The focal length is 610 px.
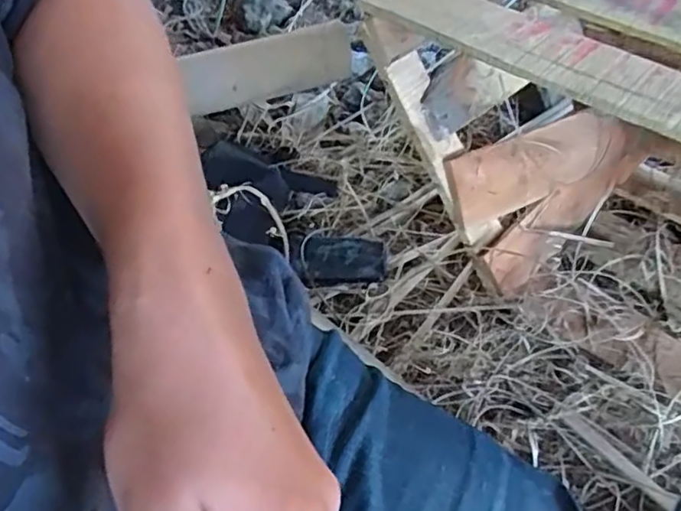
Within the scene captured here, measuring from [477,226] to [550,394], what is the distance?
202 mm

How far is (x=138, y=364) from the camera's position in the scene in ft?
0.64

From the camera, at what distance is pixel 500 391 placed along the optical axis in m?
0.67

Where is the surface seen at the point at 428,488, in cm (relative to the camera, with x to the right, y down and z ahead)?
(5.6, 14.8, 38.7)

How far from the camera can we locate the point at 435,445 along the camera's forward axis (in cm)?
41.1

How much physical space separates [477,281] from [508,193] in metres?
0.12

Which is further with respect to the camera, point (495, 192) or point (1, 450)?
point (495, 192)

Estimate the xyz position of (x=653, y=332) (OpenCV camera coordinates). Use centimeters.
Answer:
(35.5, 8.7, 69.0)

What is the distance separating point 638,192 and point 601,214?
0.217 feet

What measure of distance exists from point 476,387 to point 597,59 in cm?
35.3

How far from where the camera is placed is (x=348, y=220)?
819mm

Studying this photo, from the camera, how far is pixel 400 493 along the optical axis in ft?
1.26

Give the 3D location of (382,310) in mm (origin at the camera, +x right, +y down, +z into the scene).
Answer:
(49, 66, 722)

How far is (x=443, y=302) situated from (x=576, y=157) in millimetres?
234

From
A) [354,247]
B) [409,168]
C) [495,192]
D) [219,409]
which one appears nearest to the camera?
[219,409]

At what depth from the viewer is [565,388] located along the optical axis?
66.8 centimetres

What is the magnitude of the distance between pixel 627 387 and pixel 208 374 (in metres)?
0.58

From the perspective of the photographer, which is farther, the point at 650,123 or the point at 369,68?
the point at 369,68

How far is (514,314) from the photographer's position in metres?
0.70

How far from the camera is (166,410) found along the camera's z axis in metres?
0.19

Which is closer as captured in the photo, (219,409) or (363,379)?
(219,409)

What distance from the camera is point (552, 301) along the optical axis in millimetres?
714

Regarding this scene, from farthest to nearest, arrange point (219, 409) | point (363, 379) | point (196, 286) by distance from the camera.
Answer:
point (363, 379) > point (196, 286) > point (219, 409)
